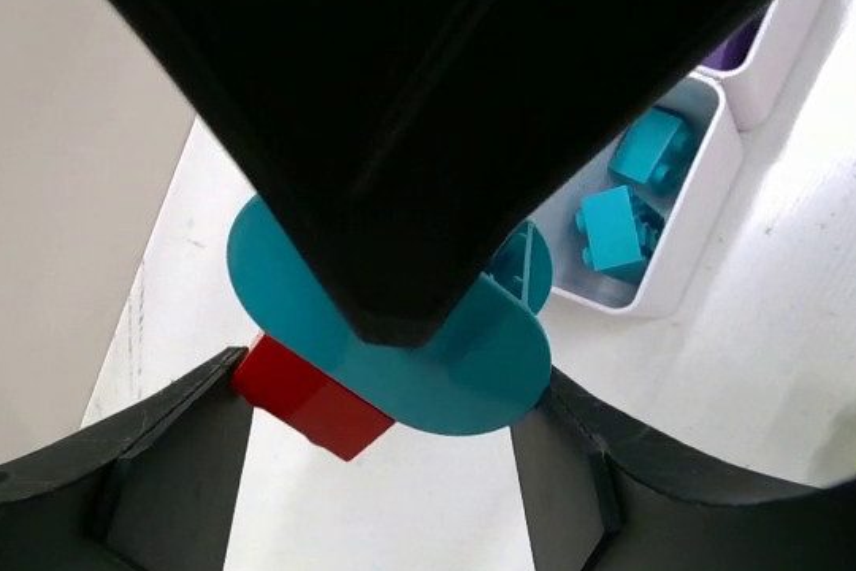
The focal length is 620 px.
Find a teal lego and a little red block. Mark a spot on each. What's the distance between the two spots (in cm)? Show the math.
Teal lego: at (622, 229), depth ≈ 24.6 cm
Little red block: at (273, 379), depth ≈ 12.6 cm
Difference across the image ≈ 12.1 cm
Depth difference = 24.6 - 12.6 = 12.0 cm
Total distance = √(difference across the image² + depth difference²) = √(12.1² + 12.0²) = 17.0 cm
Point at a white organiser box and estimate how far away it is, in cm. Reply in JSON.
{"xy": [695, 99], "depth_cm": 24.7}
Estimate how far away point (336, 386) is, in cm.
12.3
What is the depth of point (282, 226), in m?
0.077
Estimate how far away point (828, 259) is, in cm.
26.0
